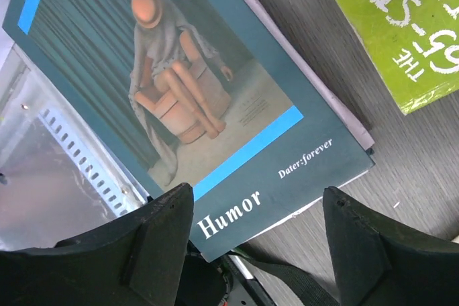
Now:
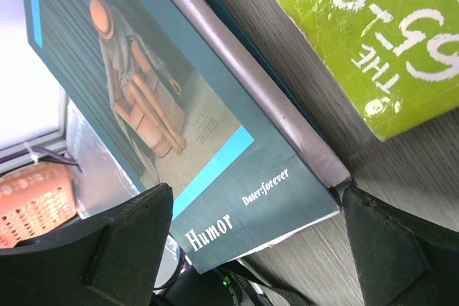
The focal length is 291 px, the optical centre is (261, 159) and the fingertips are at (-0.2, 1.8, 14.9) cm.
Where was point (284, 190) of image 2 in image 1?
[324, 158]
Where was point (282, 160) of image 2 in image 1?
[328, 131]
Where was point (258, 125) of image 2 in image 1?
[311, 104]
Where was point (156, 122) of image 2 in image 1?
[191, 108]
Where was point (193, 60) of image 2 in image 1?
[254, 50]
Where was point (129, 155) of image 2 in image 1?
[140, 146]
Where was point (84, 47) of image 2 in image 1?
[107, 35]
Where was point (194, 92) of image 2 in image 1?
[248, 78]
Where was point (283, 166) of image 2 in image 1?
[328, 136]
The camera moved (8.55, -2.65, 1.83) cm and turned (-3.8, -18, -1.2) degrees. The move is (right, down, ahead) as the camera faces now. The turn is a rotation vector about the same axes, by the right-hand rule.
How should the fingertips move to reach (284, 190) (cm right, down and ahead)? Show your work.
Match in image 1: (324, 158)
Lens distortion: small
With the camera's turn undone = (324, 158) rotated by (3.8, 18, 1.2) degrees = (431, 140)
Parallax in x = 431 - 284 = 147 px
Pixels from centre = 431 - 261 = 170 px
Depth = (focal length * move right - pixels from centre * move ahead) / parallax = (291 * 8.55 - 170 * 1.83) / 147 = (2488.05 - 311.1) / 147 = 2176.95 / 147 = 14.8 cm
Right of the camera = (x - centre x) * depth / focal length = (284 - 261) * 14.8 / 291 = 1.2 cm
Down from the camera = (y - centre y) * depth / focal length = (190 - 159) * 14.8 / 291 = 1.6 cm
From the fingertips = (right, down, depth) - fingertips = (1.2, 1.6, 14.8) - (-0.2, 1.8, 14.9) = (1.4, -0.2, -0.1) cm
Would the fingertips close on that exact spot? yes
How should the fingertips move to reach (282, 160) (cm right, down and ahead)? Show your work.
Match in image 1: (328, 131)
Lens distortion: small
With the camera's turn undone = (328, 131) rotated by (3.8, 18, 1.2) degrees = (438, 109)
Parallax in x = 438 - 282 = 156 px
Pixels from centre = 438 - 261 = 177 px
Depth = (focal length * move right - pixels from centre * move ahead) / parallax = (291 * 8.55 - 177 * 1.83) / 156 = (2488.05 - 323.91) / 156 = 2164.14 / 156 = 13.9 cm
Right of the camera = (x - centre x) * depth / focal length = (282 - 261) * 13.9 / 291 = 1.0 cm
Down from the camera = (y - centre y) * depth / focal length = (160 - 159) * 13.9 / 291 = 0.0 cm
From the fingertips = (right, down, depth) - fingertips = (1.0, 0.0, 13.9) - (-0.2, 1.8, 14.9) = (1.2, -1.8, -1.0) cm
Would the fingertips close on that exact spot? no
